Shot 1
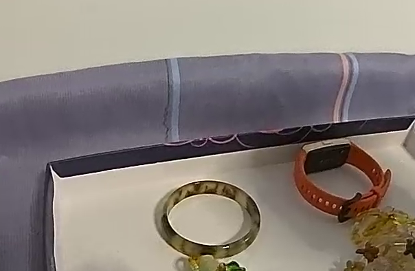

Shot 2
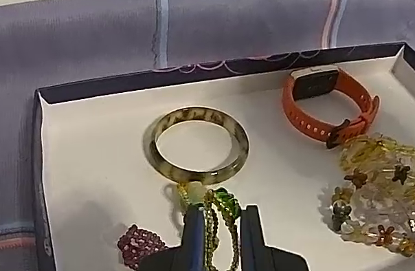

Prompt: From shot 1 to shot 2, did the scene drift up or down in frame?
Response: up

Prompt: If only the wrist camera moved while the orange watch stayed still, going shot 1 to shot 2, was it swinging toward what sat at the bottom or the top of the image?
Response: the bottom

